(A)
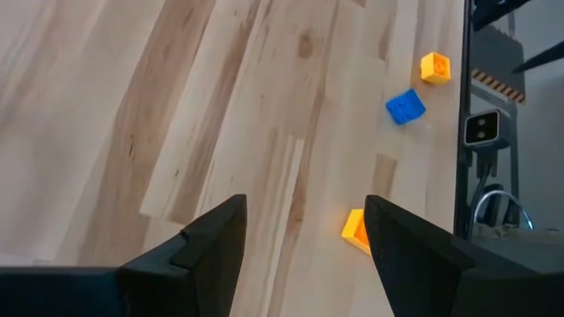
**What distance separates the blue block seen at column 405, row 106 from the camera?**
35 cm.

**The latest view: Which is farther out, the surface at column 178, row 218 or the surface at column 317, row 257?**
The surface at column 317, row 257.

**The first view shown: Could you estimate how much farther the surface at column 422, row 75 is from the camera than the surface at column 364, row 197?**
7 cm.

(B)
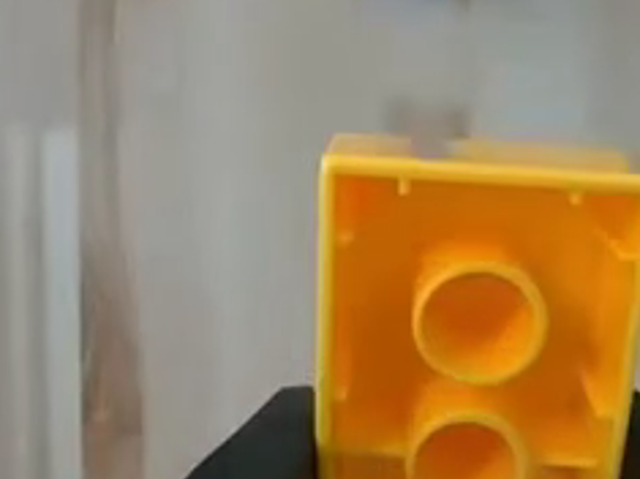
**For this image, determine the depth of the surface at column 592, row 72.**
31 cm.

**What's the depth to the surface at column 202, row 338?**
24 cm.

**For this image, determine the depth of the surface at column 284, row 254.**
26 cm.

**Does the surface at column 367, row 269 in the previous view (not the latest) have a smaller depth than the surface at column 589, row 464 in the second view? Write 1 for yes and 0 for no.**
0

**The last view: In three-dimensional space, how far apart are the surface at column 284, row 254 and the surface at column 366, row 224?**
17 cm.

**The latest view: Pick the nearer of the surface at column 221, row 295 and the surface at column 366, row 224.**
The surface at column 366, row 224.

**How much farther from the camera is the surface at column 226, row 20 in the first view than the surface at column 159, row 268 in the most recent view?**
6 cm.

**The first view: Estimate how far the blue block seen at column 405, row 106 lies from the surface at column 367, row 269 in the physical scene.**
19 cm.

